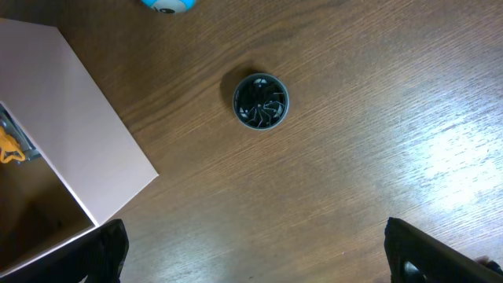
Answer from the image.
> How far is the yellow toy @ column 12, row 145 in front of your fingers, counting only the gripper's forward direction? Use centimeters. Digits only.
12.6
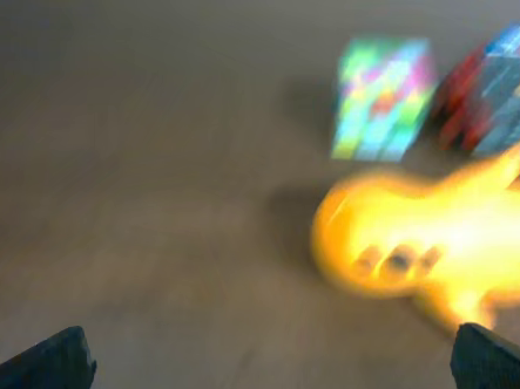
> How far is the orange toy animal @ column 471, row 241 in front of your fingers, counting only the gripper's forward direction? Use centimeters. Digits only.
8.9
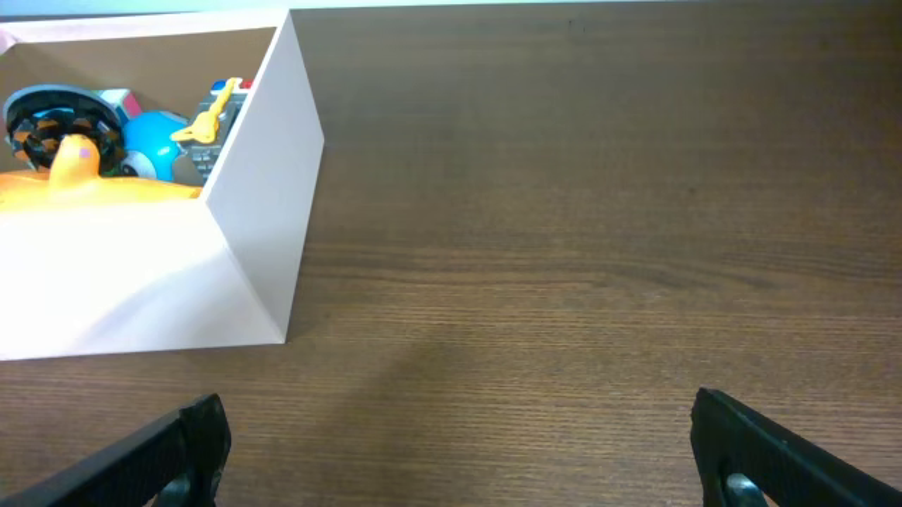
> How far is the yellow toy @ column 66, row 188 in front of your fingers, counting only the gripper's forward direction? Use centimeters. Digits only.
15.5
